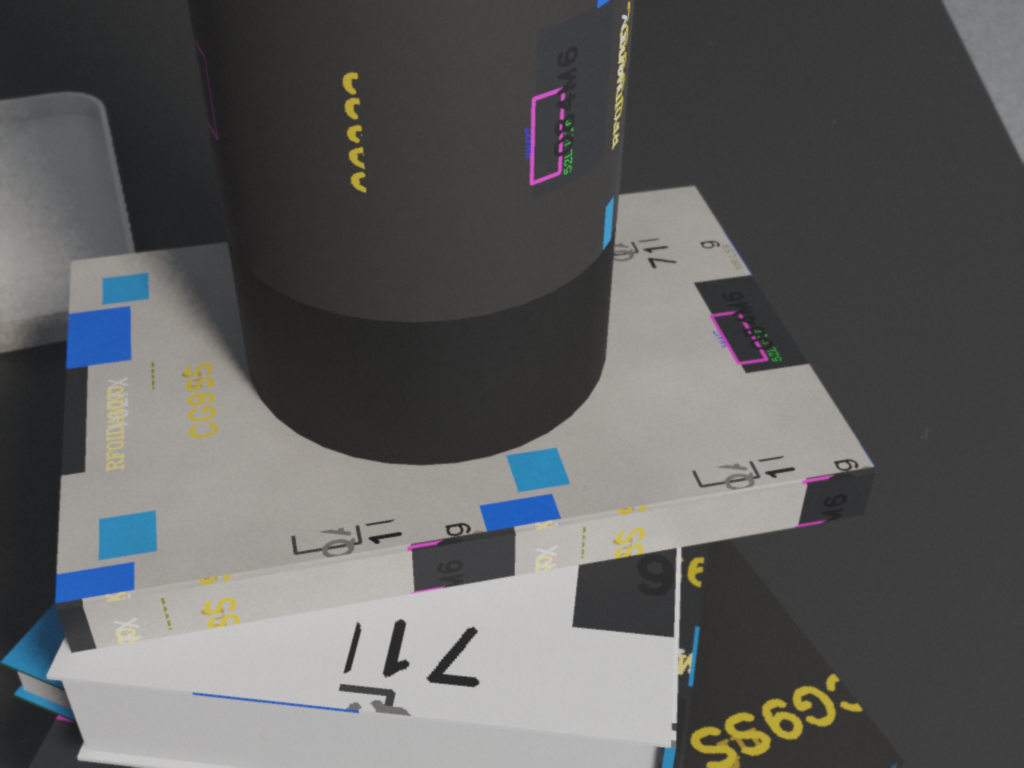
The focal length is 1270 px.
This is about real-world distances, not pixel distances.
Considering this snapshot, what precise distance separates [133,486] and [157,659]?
3.9 cm

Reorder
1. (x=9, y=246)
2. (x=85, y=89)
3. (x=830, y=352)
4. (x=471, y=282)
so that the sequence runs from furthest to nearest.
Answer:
(x=85, y=89) → (x=9, y=246) → (x=830, y=352) → (x=471, y=282)

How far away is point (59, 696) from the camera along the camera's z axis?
295mm

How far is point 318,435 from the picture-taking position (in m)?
0.281

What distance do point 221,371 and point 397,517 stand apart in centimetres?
6.5

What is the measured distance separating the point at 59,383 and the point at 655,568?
269 mm

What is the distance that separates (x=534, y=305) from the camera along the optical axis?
10.23 inches

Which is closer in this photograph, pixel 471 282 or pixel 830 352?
pixel 471 282

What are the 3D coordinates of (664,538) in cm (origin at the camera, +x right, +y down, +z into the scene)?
(3.3, 3.4, 27.8)

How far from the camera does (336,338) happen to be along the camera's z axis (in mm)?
259

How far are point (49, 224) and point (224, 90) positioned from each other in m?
0.324

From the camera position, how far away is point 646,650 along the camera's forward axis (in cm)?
26.0

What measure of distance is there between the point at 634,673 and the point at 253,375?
111 mm

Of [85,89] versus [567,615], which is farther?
[85,89]

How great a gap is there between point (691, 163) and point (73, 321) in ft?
1.100

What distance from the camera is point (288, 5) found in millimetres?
214

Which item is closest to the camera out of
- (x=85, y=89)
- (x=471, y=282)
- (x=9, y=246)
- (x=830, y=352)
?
(x=471, y=282)

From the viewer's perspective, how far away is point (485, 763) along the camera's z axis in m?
0.258

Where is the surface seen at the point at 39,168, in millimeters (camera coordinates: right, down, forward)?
(-210, -96, 563)

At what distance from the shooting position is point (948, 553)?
400 mm

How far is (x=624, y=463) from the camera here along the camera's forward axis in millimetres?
280

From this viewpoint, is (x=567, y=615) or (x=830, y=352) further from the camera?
(x=830, y=352)

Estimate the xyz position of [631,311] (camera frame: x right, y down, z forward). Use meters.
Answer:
(0.030, -0.018, 0.322)
